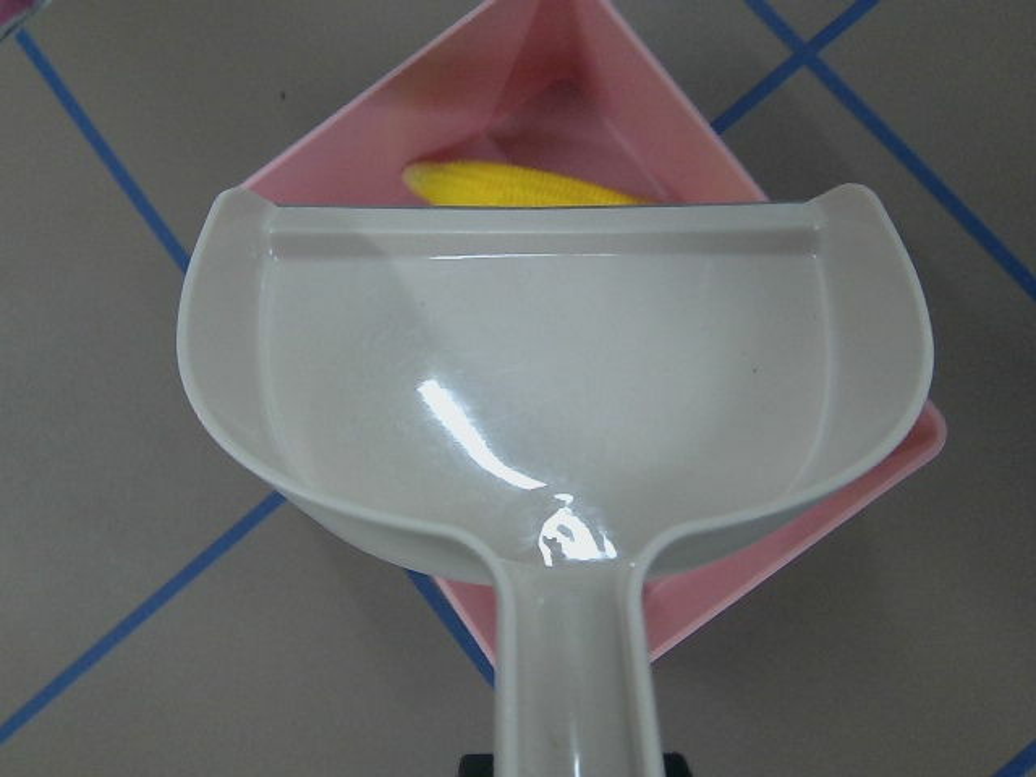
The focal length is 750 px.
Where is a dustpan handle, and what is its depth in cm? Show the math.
Location: (573, 679)
Opposite edges: (499, 670), (649, 670)
Apparent span = 649 - 499 = 150 px
Actual span: about 2.7 cm
Distance from the camera = focal length * actual span / apparent span = 750 * 2.7 / 150 = 13.5 cm
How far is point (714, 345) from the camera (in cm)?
25.5
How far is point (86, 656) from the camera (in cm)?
49.4
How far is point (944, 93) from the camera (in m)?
0.471
